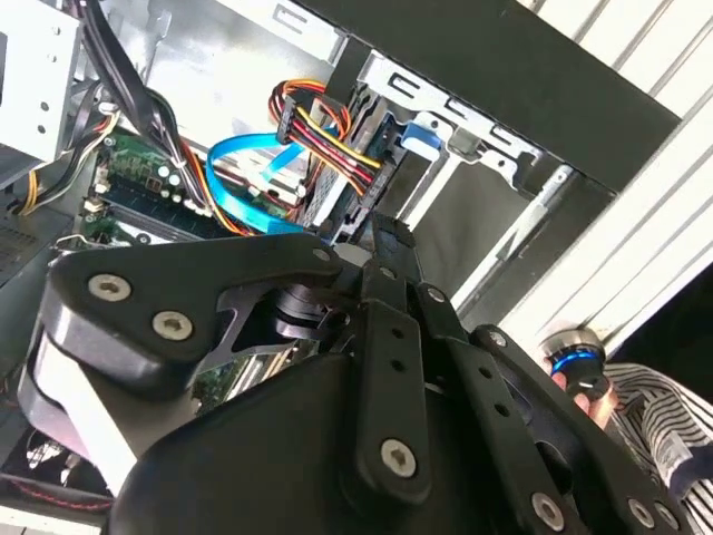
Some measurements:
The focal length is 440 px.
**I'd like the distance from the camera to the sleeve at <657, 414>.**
638 mm

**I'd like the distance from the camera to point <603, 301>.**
447 mm

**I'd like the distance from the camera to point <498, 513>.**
67 mm

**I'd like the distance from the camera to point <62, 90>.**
169 mm

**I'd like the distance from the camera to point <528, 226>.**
201 mm

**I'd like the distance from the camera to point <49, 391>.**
71 mm

